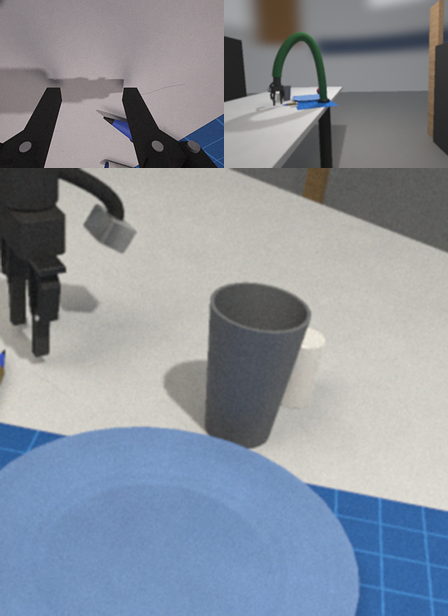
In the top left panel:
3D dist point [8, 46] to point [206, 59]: 14 cm
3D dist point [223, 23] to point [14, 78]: 14 cm
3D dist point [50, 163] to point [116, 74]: 13 cm
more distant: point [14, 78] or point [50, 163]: point [50, 163]
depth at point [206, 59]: 11 cm
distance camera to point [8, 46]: 9 cm
